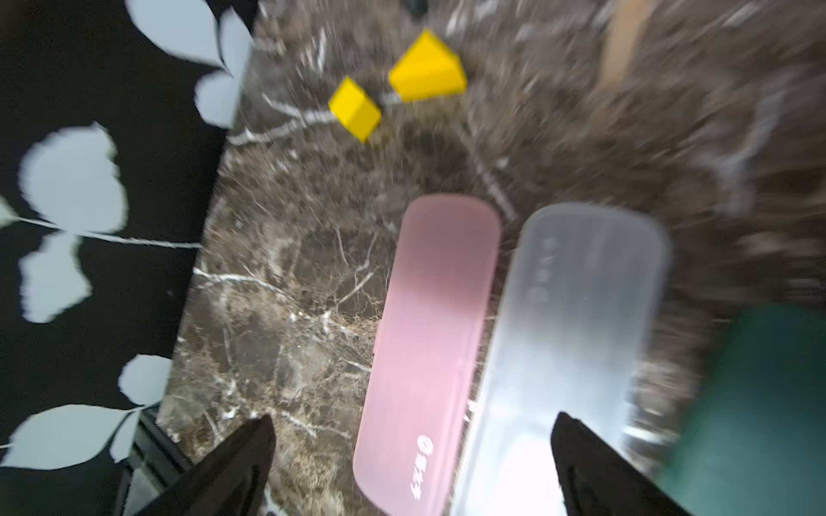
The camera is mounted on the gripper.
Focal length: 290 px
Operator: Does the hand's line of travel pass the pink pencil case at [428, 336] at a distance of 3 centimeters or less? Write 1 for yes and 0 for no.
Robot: 0
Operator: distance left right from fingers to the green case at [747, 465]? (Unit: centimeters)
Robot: Right: 16.5 centimeters
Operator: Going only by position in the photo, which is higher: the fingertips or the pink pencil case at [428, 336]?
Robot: The pink pencil case at [428, 336]
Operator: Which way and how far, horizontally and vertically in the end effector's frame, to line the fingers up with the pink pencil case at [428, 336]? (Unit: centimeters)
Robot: Right: 1.4 centimeters, down: 5.8 centimeters
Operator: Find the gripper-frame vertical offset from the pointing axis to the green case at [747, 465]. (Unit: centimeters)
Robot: Down: 5.6 centimeters
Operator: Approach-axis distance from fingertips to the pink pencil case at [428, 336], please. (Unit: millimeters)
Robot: 115 millimeters
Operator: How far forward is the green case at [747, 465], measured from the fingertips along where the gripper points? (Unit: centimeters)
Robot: 2.4 centimeters
